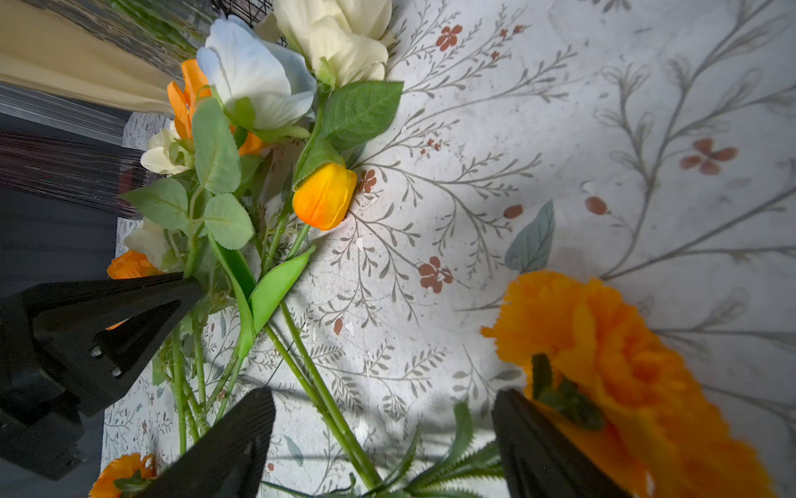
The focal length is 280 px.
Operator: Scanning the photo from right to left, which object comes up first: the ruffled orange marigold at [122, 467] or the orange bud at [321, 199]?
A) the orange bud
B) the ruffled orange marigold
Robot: A
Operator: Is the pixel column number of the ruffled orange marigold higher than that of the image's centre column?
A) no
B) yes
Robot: A
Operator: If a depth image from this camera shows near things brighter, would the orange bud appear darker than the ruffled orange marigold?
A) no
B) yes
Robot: A
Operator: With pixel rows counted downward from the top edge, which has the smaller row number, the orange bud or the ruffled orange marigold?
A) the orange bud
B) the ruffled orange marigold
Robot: A
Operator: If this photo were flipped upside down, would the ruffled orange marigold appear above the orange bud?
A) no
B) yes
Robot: B
